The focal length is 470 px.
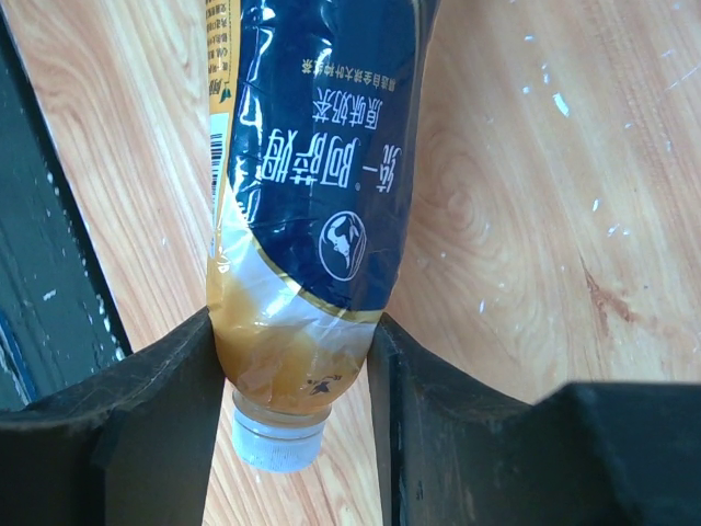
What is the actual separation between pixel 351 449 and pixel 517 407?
0.479 feet

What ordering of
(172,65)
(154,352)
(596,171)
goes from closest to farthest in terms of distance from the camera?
(154,352) → (596,171) → (172,65)

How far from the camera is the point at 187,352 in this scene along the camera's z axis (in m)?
0.10

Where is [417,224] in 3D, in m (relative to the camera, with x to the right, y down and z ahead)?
(0.026, -0.015, 0.189)

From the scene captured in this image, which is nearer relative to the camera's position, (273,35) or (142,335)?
(273,35)

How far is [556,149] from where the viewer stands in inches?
6.93

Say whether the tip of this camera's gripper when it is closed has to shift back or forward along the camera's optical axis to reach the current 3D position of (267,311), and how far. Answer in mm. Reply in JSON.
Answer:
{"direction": "back", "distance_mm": 34}

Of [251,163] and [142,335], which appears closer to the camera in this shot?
[251,163]

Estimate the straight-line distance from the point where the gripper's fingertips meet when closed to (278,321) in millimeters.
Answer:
33

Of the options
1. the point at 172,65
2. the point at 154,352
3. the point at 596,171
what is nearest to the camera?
the point at 154,352

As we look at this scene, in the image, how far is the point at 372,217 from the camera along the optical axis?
0.398 feet

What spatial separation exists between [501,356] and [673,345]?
58 mm

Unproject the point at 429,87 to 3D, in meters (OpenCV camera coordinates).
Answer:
(0.030, -0.067, 0.182)

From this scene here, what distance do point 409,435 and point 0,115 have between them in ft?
0.84

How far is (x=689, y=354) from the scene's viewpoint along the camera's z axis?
0.576ft

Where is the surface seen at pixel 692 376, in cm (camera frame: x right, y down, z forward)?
(12.2, 4.0, 17.6)

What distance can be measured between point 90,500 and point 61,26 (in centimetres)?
23.1

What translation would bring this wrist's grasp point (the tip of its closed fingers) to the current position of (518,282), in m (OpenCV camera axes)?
(0.081, -0.010, 0.035)

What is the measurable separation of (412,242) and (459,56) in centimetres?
7.2

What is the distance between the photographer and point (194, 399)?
0.11 m

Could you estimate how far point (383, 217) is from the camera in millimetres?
124

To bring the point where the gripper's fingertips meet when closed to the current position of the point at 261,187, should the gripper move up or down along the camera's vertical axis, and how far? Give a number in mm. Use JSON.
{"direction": "up", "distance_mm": 35}

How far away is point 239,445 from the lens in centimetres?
14.3

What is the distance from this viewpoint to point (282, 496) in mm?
214

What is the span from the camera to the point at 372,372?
0.13m

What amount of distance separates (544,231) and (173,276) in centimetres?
15.8

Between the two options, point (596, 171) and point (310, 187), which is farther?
point (596, 171)
